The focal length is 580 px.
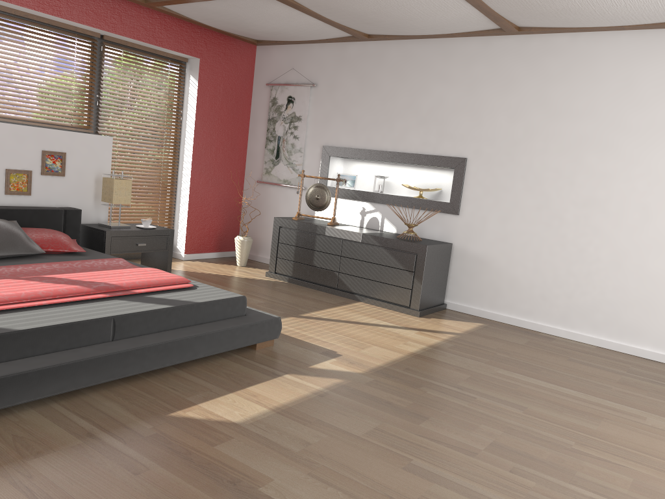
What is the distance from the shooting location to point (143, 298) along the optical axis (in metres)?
3.19

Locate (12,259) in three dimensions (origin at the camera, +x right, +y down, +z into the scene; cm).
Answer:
(-211, 7, 380)

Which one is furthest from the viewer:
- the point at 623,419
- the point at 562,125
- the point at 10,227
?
the point at 562,125

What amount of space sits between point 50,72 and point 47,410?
349 cm

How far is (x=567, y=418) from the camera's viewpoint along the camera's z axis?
298 cm

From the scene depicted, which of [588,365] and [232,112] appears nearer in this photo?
[588,365]

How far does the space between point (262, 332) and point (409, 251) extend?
1.83m

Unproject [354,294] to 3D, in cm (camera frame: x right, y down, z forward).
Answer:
(20, 40, 521)

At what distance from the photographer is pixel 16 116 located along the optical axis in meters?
4.74

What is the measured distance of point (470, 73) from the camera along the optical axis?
16.6 ft

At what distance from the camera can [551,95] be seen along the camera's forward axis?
4669 millimetres

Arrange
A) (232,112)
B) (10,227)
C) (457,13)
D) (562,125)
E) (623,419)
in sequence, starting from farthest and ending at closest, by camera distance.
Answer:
1. (232,112)
2. (562,125)
3. (457,13)
4. (10,227)
5. (623,419)

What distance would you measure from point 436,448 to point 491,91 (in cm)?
345

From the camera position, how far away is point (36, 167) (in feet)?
15.3

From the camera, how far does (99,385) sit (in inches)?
107

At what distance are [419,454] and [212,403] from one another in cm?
97

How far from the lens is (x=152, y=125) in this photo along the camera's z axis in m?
5.79

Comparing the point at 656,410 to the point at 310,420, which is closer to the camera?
the point at 310,420

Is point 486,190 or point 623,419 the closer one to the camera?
point 623,419

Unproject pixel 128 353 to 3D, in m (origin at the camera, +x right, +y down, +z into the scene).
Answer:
(-0.96, 0.49, 2.72)

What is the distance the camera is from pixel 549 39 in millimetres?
4659

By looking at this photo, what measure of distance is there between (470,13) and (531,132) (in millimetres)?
1158

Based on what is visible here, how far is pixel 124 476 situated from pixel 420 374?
1.87 m
